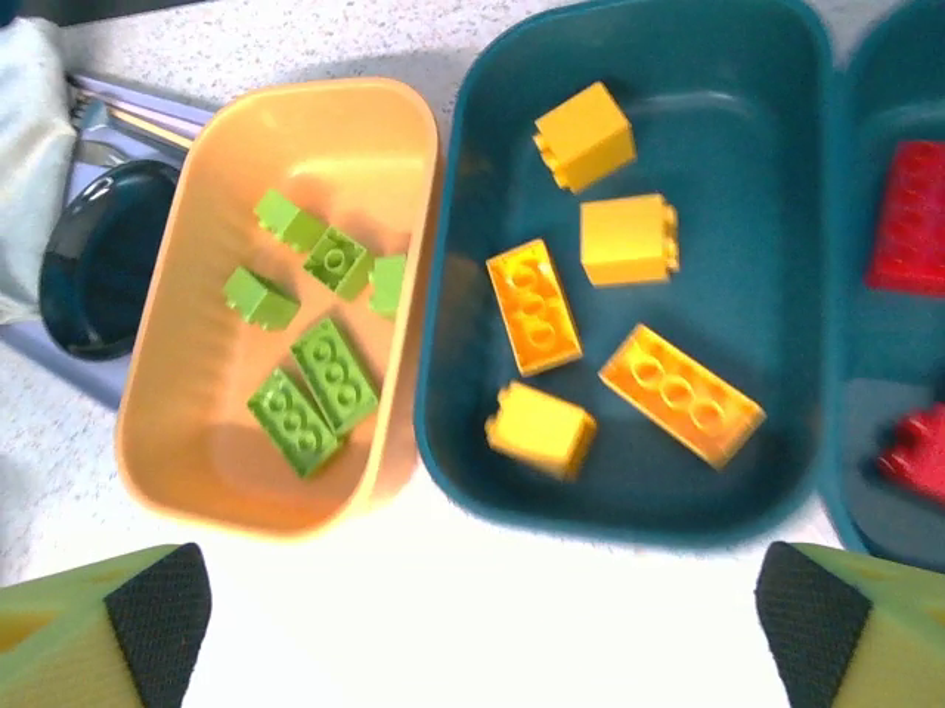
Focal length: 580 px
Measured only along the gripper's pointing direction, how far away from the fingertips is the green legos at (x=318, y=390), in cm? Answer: Projected onto the approach axis, the distance from the fingertips to the green legos at (x=318, y=390) comes to 22.5 cm.
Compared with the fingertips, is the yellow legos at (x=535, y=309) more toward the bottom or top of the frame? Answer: The yellow legos at (x=535, y=309) is closer to the top edge than the fingertips.
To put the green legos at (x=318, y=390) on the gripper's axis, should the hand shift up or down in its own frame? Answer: For pointing at the green legos at (x=318, y=390), the required vertical shift in the gripper frame is down.
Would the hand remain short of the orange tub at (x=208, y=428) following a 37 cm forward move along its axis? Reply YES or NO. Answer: NO
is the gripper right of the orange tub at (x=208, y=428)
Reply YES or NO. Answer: YES
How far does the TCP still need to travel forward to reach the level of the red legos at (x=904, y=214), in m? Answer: Along the tool axis, the red legos at (x=904, y=214) sits beyond the tool tip by 0.183 m.
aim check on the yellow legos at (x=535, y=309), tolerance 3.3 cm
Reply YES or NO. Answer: NO
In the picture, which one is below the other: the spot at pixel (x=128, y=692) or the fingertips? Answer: In the picture, the spot at pixel (x=128, y=692) is below the fingertips.
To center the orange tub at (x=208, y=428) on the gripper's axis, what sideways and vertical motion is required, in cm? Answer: The sideways and vertical offset from the gripper's axis to the orange tub at (x=208, y=428) is 16.6 cm to the left and 12.3 cm down.
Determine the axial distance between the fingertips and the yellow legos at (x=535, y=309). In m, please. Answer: For the fingertips to be even with the yellow legos at (x=535, y=309), the arm must advance 0.207 m.
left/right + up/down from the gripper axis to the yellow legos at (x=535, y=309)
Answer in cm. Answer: The in-plane displacement from the gripper axis to the yellow legos at (x=535, y=309) amounts to 2.8 cm to the right and 3.5 cm down.
